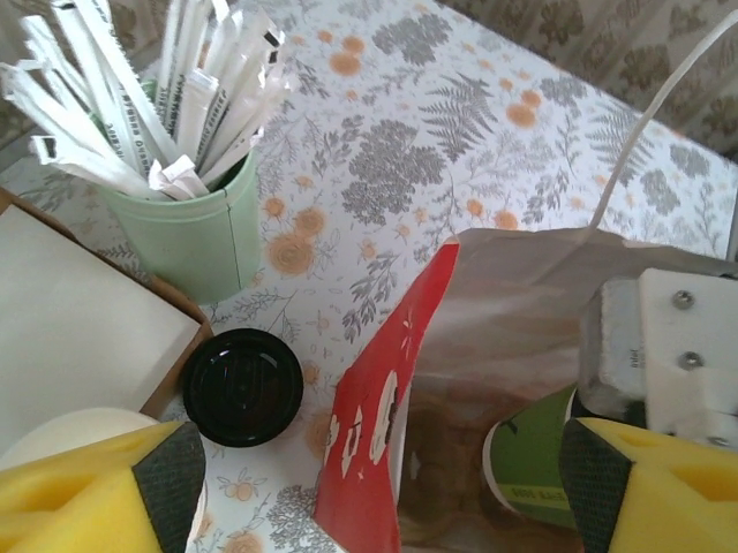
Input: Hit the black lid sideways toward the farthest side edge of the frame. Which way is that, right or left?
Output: Right
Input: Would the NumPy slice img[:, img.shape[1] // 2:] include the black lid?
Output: No
